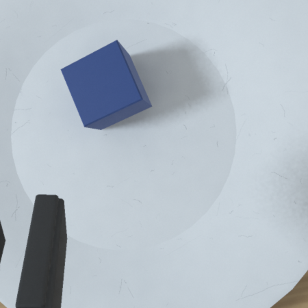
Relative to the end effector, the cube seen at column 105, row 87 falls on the right.
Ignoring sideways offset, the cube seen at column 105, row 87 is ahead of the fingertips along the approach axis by 87 mm.
